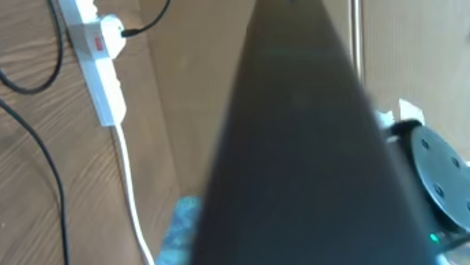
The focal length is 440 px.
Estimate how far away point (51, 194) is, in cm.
49.2
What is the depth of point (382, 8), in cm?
90.5
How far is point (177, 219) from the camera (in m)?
1.044
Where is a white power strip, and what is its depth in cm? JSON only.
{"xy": [94, 32], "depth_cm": 57.0}
